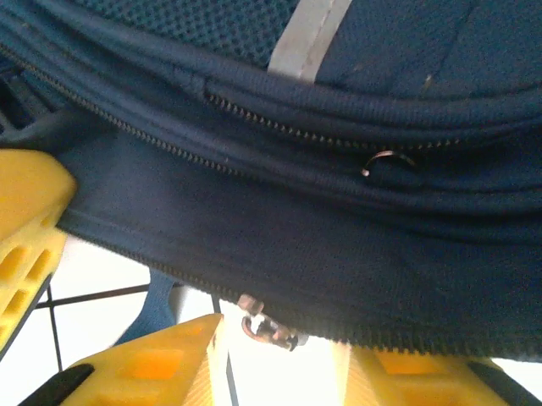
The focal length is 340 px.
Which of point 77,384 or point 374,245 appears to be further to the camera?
point 374,245

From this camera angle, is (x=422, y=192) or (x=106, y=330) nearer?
(x=422, y=192)

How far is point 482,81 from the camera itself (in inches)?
2.83

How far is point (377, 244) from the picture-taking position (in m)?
0.080

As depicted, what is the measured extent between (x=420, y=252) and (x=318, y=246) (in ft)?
0.078

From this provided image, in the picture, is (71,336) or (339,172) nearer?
(339,172)

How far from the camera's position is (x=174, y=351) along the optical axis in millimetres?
70

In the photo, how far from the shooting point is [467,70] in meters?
0.073

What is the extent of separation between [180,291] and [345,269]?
0.102 metres

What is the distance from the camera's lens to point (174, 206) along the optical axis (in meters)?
0.088

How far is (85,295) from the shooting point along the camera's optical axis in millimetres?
173

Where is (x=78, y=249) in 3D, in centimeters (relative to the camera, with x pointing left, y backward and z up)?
(10.1, -17.4, -2.2)

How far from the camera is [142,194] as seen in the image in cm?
9.1

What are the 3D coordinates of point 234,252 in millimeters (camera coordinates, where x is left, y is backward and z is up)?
(9, -83, -11)

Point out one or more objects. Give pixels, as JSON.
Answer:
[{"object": "small metal slider", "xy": [267, 327]}]

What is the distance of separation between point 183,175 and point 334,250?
0.044 meters

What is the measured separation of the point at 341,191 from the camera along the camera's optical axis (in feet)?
0.268

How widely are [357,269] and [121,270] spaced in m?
0.130
